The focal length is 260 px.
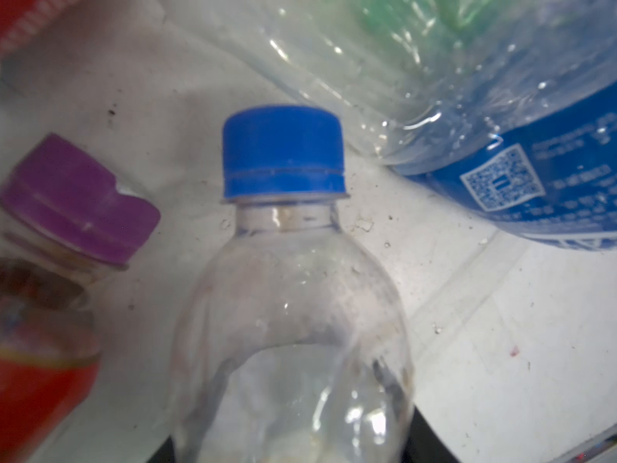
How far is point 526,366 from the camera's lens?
0.129m

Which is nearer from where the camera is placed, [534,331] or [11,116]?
[11,116]

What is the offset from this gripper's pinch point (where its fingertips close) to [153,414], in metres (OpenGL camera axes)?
(-0.055, -0.014, -0.001)

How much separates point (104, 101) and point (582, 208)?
143 millimetres

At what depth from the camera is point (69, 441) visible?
0.091 metres

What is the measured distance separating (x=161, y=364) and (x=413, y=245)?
0.106 meters

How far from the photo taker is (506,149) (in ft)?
0.227

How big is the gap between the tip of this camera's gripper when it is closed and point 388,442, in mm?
39

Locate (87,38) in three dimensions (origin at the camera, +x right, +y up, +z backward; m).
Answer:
(-0.069, 0.056, -0.079)

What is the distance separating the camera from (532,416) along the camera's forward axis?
0.133m

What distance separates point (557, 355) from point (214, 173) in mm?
180

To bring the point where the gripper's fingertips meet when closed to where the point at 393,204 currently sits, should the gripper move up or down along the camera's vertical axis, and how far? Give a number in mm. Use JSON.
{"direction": "up", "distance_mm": 60}

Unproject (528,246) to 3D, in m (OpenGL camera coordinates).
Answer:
(0.102, -0.006, -0.122)

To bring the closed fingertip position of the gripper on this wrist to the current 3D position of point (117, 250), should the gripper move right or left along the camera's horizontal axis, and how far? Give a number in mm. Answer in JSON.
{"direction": "left", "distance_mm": 48}

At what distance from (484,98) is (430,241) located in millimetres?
58

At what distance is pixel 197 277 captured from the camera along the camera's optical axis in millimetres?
94

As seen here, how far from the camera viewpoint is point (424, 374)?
0.387 feet

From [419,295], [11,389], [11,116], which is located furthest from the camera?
[419,295]

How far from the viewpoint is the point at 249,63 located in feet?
0.294

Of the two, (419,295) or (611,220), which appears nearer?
(611,220)

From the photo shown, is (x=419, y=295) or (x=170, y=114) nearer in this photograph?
(x=170, y=114)

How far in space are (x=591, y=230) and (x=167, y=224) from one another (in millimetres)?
132

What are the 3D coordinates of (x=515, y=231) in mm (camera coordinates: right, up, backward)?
(71, 0, -91)

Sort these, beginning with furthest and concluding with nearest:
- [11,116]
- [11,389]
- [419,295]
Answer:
[419,295], [11,116], [11,389]

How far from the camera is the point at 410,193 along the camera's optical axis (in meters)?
0.107

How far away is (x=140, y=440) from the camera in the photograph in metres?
0.096

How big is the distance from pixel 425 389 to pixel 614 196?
9.5 cm
